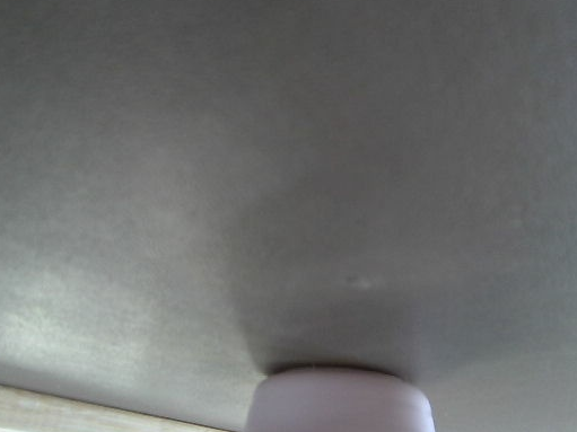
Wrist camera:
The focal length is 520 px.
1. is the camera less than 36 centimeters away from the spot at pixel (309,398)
yes
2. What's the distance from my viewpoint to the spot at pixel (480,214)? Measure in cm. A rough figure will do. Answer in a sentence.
I'd say 7 centimeters.
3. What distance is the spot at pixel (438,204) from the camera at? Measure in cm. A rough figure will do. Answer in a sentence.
The camera is 7 centimeters from the spot at pixel (438,204).
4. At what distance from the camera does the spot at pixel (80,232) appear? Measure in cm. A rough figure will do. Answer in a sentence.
It's roughly 9 centimeters from the lens.
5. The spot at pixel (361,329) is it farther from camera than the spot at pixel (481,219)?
yes
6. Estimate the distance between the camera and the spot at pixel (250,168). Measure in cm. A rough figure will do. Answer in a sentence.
The camera is 7 centimeters from the spot at pixel (250,168).
